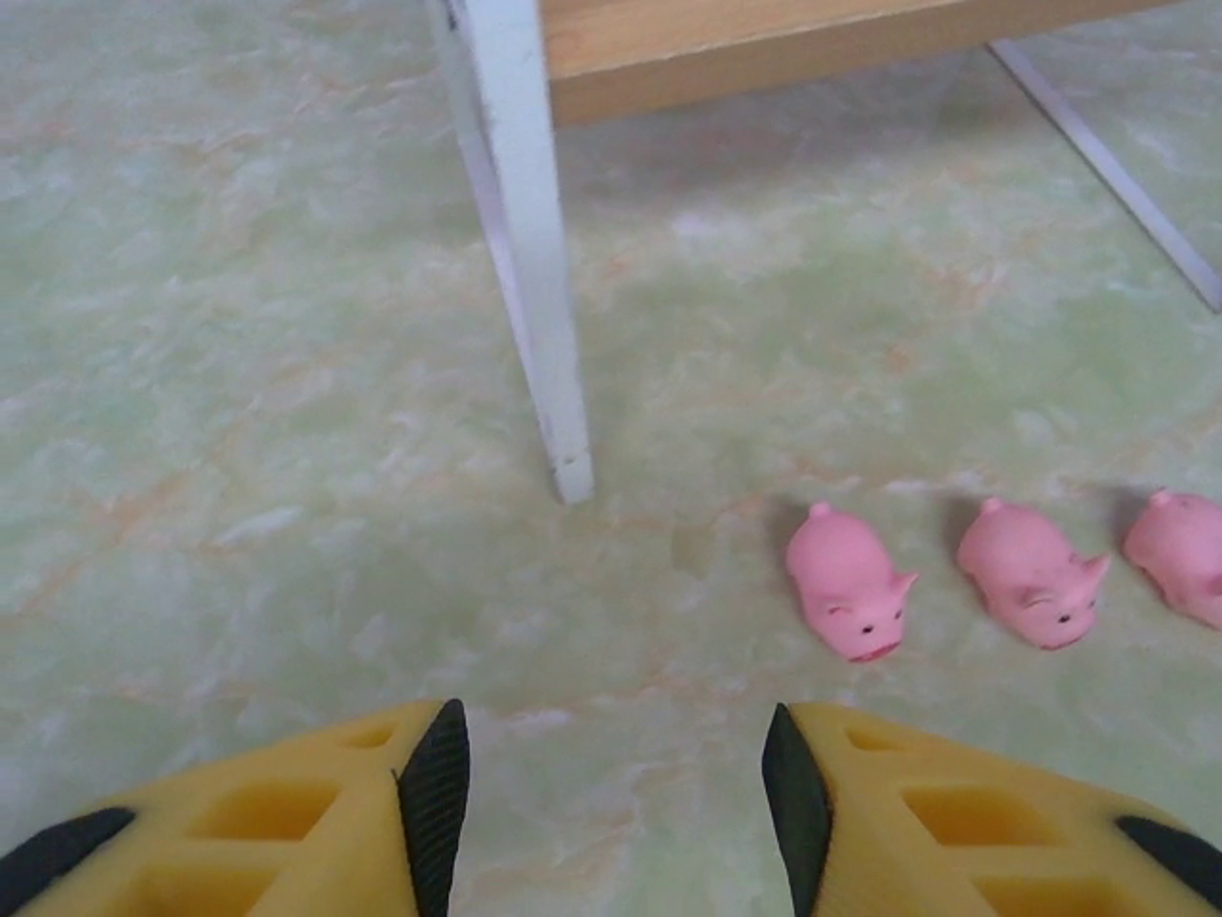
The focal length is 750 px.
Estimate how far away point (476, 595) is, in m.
0.255
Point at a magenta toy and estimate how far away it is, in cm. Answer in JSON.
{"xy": [837, 562], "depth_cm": 23.3}
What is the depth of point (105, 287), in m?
0.322
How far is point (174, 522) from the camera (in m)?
0.268
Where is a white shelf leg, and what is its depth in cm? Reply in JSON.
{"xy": [489, 39], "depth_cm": 12.1}
